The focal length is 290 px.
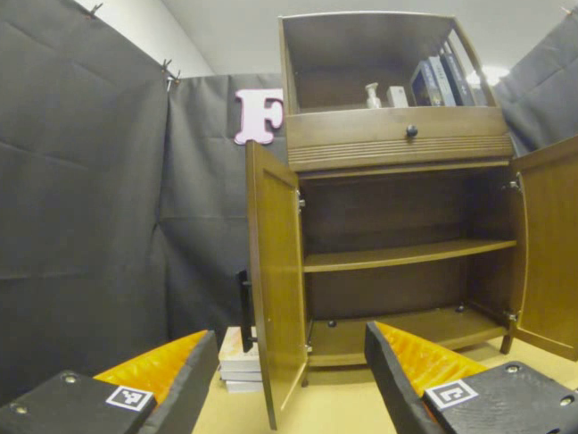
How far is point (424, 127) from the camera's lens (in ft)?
1.769

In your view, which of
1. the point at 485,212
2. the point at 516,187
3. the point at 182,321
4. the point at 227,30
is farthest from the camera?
the point at 227,30

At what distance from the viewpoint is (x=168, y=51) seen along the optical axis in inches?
64.46

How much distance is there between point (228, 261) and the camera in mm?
1246

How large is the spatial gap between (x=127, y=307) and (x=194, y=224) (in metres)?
0.529

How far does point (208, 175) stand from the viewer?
126.5 cm

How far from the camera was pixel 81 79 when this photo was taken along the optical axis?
76.3cm

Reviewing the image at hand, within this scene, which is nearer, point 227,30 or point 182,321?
point 182,321

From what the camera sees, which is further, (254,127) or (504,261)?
(254,127)

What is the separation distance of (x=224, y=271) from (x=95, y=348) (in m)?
0.699

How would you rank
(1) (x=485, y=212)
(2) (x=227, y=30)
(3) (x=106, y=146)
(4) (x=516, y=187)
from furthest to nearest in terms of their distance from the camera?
(2) (x=227, y=30)
(3) (x=106, y=146)
(1) (x=485, y=212)
(4) (x=516, y=187)

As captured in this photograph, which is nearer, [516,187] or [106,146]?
[516,187]

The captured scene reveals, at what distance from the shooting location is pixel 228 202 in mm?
1259

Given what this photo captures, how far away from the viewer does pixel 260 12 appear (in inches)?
66.24

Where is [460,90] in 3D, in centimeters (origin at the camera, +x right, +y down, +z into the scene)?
(50.0, -39.8, 63.7)

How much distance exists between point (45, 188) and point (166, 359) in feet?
3.066

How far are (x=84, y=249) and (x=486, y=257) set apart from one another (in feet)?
4.415

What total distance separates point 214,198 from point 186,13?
6.224 feet

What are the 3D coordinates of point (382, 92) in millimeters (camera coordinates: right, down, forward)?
(344, -508, 908)

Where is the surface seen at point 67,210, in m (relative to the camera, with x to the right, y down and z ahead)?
(-0.769, -0.005, 0.775)

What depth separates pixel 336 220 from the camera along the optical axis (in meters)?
0.907

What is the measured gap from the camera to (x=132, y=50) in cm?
104.0

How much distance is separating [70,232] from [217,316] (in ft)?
2.546
